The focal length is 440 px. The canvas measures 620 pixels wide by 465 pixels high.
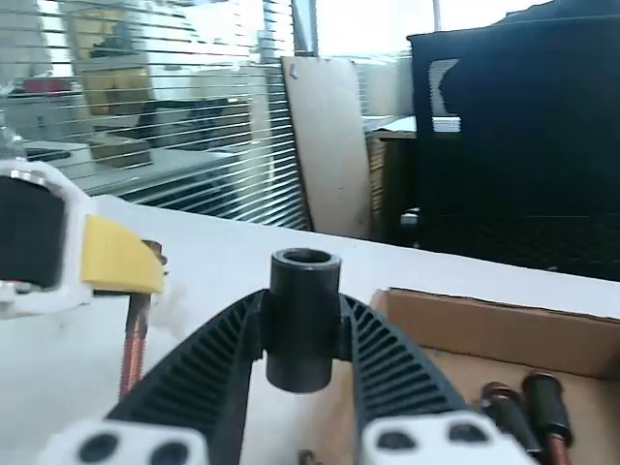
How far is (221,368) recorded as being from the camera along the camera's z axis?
0.313 feet

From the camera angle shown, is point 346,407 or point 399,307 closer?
point 346,407

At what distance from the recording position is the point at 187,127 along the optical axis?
1.08 m

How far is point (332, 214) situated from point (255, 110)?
1.275 feet

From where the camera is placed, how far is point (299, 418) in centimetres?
24.3

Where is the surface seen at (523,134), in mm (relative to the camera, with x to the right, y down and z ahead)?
(302, -146, 647)

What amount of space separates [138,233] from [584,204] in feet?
2.05

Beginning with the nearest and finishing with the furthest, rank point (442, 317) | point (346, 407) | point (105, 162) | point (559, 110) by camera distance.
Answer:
1. point (346, 407)
2. point (442, 317)
3. point (559, 110)
4. point (105, 162)

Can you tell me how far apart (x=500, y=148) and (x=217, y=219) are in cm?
43.7

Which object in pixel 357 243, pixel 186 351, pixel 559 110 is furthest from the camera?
pixel 559 110

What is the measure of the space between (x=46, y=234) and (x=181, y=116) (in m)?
1.02

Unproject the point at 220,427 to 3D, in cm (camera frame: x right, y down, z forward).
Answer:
(-1.8, 3.6, 8.1)

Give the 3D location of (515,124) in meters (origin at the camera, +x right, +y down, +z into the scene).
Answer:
(0.291, -0.160, 0.647)

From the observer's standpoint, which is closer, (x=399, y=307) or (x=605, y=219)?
(x=399, y=307)

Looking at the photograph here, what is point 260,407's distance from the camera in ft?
0.82

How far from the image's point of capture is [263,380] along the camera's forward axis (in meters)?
0.27

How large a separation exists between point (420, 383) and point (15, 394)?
279 millimetres

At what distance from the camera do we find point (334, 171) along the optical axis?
46.26 inches

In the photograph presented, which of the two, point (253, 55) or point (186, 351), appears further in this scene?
point (253, 55)

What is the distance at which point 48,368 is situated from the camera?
29.0cm

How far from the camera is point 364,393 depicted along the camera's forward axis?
88 millimetres

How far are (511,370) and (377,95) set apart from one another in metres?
1.48

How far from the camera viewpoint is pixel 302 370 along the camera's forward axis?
12.1 cm
